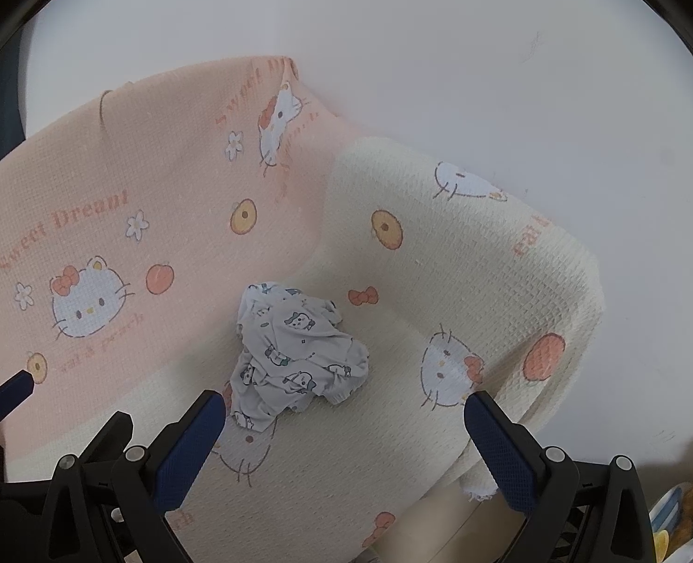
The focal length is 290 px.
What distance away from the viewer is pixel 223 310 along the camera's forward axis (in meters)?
0.435

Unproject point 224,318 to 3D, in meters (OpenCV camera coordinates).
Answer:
(-0.195, 0.056, 0.423)

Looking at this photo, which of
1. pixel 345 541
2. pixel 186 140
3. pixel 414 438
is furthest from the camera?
pixel 186 140

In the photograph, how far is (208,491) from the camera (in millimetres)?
233

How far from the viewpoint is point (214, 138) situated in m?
0.478

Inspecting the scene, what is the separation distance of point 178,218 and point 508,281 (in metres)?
0.593

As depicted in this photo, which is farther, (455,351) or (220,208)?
(220,208)

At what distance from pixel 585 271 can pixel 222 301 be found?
50.9 cm

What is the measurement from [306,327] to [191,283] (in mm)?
260

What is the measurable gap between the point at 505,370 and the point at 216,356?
39.1 cm

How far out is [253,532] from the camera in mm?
204

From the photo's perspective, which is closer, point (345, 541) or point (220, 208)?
point (345, 541)

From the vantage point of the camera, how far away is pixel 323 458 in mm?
280

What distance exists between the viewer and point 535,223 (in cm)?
24.3

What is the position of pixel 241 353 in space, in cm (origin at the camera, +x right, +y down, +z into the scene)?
(-14.5, 9.7, 36.5)

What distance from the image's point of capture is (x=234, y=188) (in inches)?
21.54

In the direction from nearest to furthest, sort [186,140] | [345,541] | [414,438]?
[345,541], [414,438], [186,140]

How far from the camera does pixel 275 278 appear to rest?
1.614ft

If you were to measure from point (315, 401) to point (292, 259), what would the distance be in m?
0.279

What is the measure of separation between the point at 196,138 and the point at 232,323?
1.226 ft

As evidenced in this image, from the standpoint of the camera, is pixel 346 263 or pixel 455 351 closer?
pixel 455 351

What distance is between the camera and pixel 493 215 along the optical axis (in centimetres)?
25.8

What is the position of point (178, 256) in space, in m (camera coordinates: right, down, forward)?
(-0.347, -0.058, 0.517)
